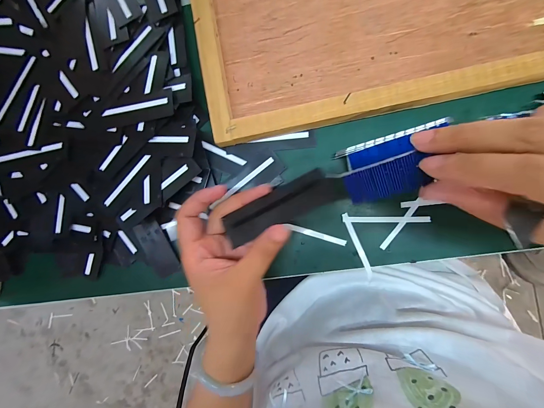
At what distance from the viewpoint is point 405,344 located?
10.00 inches

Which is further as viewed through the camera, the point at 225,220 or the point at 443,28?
the point at 443,28

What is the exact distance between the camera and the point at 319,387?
24.1 centimetres

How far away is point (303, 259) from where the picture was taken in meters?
0.256

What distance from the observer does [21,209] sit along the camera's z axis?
0.867 feet

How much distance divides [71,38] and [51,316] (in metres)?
1.366

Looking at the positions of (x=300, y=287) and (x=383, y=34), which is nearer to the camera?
(x=383, y=34)

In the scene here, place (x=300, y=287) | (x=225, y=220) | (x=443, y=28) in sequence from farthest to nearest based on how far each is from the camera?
(x=300, y=287) > (x=443, y=28) > (x=225, y=220)

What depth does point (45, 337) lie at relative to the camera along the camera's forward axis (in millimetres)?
1184

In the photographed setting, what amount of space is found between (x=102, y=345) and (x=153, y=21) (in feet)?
4.542

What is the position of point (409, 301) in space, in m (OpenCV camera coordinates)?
(0.166, 0.118, 0.306)

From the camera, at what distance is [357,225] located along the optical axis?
0.246 metres

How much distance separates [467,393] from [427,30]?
12.04 inches

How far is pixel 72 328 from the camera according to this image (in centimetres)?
117.4

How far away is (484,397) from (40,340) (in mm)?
1668

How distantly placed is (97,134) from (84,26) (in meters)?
0.127

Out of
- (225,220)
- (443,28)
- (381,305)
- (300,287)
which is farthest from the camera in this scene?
(300,287)

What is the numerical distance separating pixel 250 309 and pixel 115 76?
26.1cm

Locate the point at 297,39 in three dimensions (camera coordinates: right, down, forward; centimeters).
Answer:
(2.5, -16.2, 25.0)

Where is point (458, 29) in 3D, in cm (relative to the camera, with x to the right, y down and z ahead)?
(17.1, -16.0, 23.4)

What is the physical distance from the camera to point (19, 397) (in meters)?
1.196

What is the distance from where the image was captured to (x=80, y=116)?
0.838ft

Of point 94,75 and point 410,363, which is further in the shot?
point 94,75
